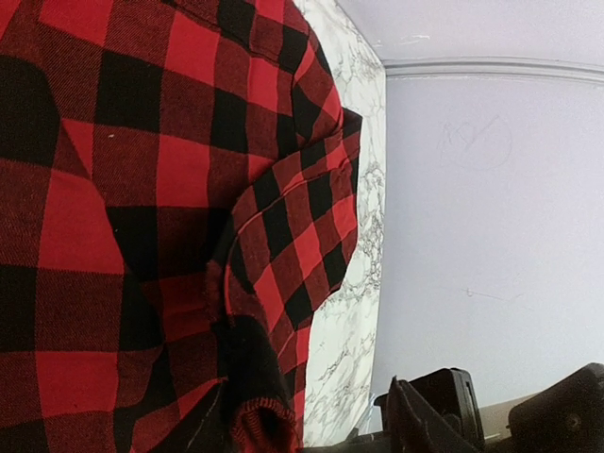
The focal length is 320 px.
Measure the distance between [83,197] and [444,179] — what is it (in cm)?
59.7

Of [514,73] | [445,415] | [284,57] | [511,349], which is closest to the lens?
[445,415]

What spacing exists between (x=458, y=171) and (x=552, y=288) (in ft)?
0.982

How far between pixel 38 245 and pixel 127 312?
0.050 meters

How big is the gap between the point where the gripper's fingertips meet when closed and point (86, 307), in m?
0.094

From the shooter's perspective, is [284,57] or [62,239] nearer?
[62,239]

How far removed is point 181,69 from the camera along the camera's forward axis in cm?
16.0

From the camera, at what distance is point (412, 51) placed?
1.704 feet

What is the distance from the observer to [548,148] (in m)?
0.470

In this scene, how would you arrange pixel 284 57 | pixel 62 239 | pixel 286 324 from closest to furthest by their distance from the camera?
pixel 62 239, pixel 284 57, pixel 286 324

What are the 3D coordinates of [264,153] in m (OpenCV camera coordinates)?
(-0.033, -0.061, 0.240)

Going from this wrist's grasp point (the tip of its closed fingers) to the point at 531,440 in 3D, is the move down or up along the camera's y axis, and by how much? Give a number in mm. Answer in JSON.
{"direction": "down", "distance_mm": 29}

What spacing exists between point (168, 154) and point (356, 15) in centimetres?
41.1

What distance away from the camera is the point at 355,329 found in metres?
0.482

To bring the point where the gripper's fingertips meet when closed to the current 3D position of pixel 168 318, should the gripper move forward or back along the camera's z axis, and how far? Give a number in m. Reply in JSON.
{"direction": "forward", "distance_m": 0.078}

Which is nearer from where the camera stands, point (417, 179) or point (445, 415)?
point (445, 415)

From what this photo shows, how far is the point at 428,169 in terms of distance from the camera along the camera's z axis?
1.929 ft

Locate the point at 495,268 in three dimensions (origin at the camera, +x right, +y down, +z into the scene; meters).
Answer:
(0.361, 0.068, 0.537)

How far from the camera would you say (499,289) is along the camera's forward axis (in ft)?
1.753

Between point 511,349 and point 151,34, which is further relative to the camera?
point 511,349

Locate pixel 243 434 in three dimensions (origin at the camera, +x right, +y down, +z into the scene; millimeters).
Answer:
(-19, 61, 82)

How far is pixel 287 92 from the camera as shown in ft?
0.847

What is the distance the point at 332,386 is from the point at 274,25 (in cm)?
43.9

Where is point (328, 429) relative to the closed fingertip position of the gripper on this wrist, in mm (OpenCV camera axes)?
(31, 248, 330)

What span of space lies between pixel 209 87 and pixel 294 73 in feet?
0.342

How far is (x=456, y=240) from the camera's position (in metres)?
0.572

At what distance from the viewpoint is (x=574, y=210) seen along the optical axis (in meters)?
0.454
